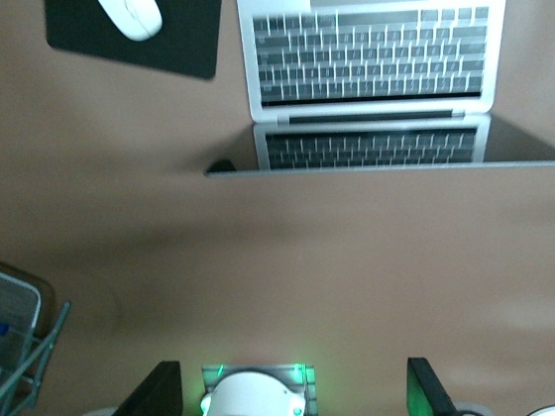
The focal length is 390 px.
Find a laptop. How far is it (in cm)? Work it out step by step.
Position in the image: (371, 74)
Opposite edges: (247, 76), (496, 76)
Span in pixels = 496 − 247 = 249 px
Real span ≈ 30.2 cm
Distance from the camera = focal length × real span / span in pixels = 390 × 30.2 / 249 = 47.3 cm
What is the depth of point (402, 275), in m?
0.57
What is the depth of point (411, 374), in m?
0.14
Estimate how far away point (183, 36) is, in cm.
46.0
